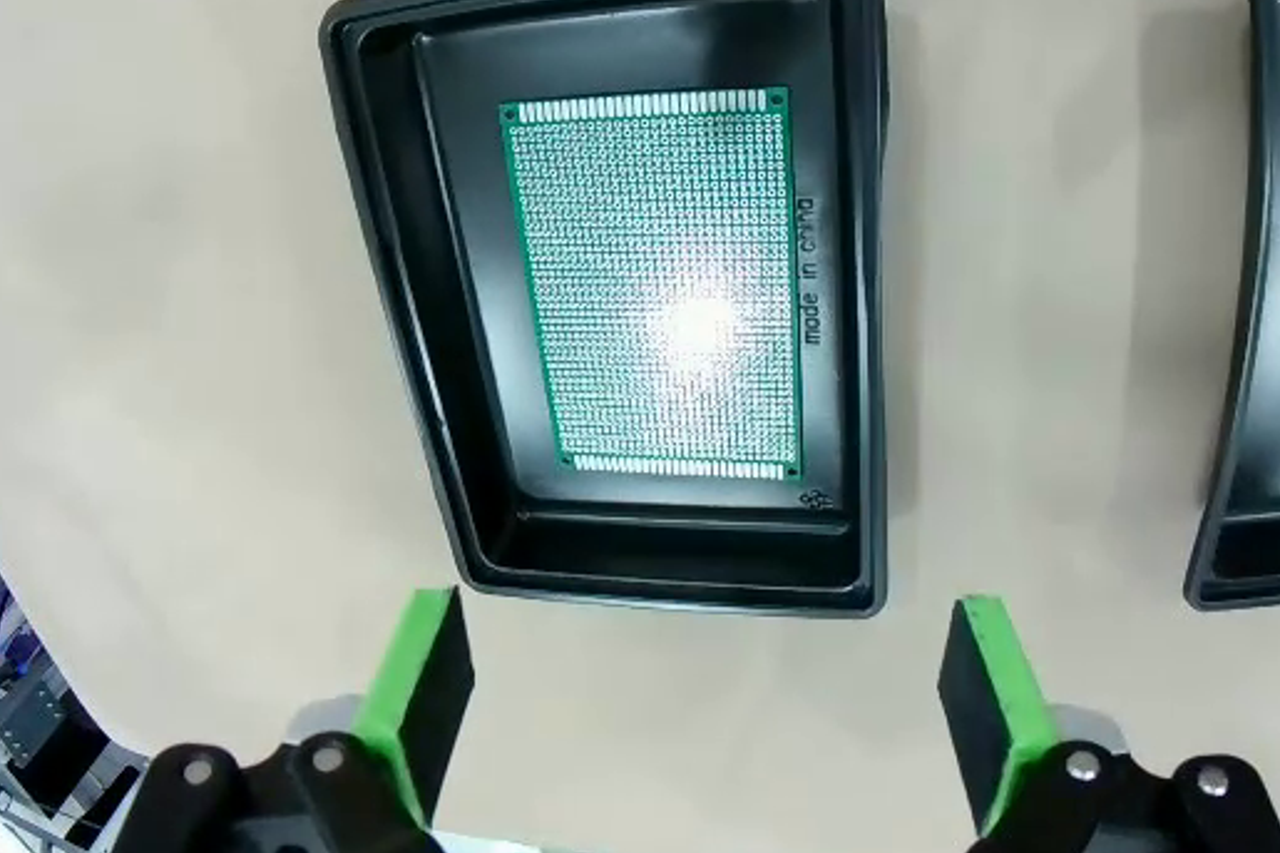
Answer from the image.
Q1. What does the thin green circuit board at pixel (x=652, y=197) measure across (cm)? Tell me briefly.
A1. 7.8 centimetres, roughly.

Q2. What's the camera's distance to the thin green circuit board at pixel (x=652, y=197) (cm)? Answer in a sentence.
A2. That's 24.0 centimetres.

